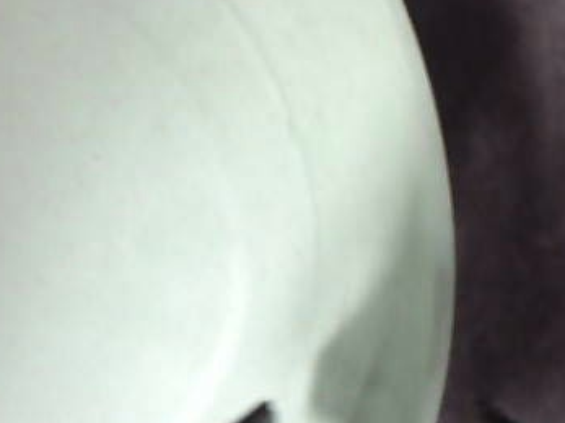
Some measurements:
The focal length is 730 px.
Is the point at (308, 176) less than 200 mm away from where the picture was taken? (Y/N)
Y
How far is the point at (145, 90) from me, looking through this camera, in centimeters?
15.1 cm
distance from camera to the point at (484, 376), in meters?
0.132 m
